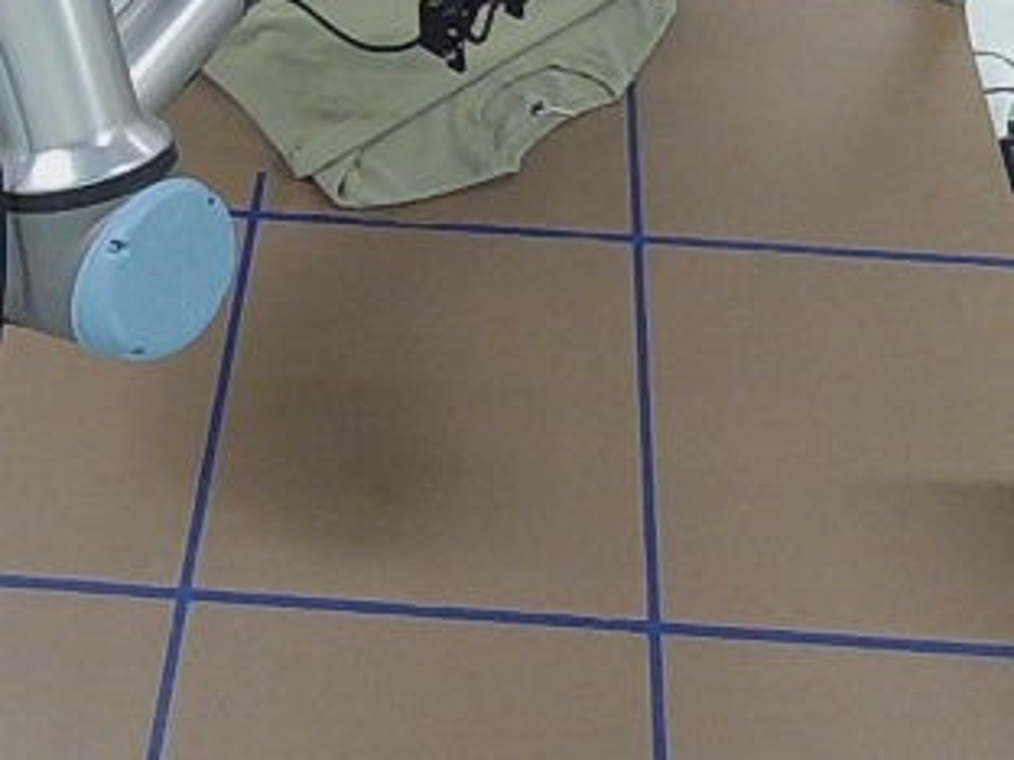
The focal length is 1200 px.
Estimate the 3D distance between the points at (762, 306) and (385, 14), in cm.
54.9
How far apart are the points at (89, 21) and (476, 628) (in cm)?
59.6
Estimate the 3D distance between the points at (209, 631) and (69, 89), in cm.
51.3
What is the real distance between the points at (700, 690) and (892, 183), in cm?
59.4
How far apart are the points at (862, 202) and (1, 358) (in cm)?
88.8
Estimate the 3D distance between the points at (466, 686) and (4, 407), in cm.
49.5
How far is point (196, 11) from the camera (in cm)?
93.0
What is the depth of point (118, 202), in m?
0.71
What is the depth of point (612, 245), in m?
1.23
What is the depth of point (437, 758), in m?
0.95
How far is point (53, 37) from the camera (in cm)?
68.1
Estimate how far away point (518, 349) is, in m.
1.15
